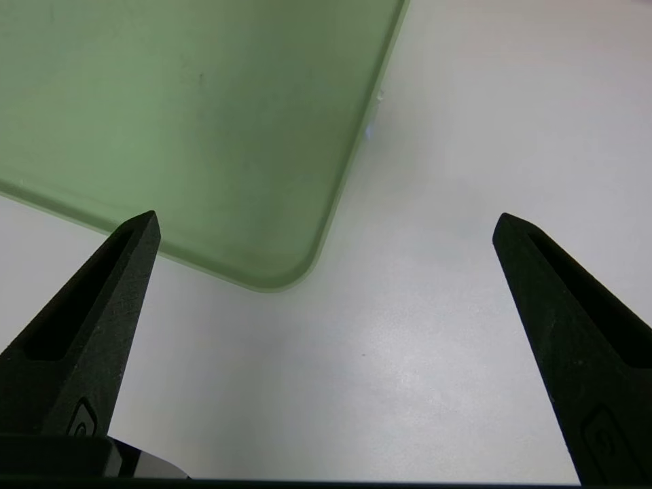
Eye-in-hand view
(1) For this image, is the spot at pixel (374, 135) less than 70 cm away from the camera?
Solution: Yes
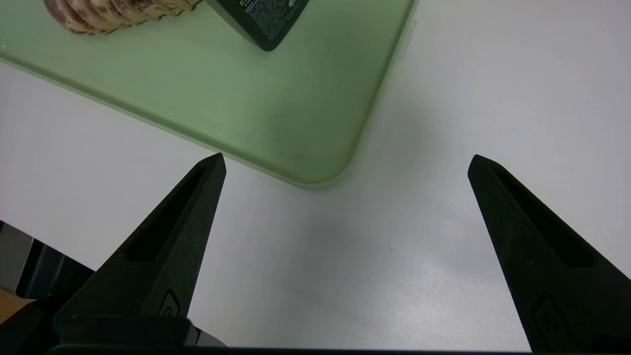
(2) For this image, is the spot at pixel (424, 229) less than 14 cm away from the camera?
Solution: No
